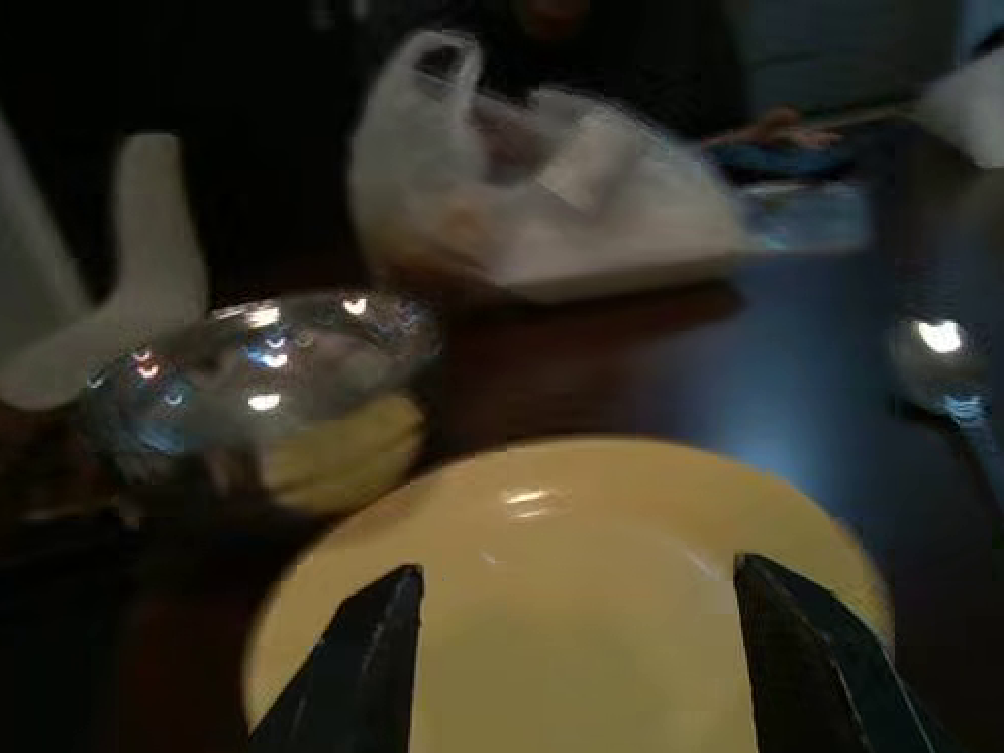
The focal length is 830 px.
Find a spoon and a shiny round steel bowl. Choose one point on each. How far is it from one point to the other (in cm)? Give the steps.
Spoon: at (940, 368), depth ≈ 39.1 cm
Shiny round steel bowl: at (285, 404), depth ≈ 39.4 cm
Difference in the image plane ≈ 31.1 cm
Depth difference = 39.4 − 39.1 = 0.3 cm
Distance = √(difference in the image plane² + depth difference²) = √(31.1² + 0.3²) = 31.1 cm
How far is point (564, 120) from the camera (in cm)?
60.5
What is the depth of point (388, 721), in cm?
8.9
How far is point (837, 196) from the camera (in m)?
0.665
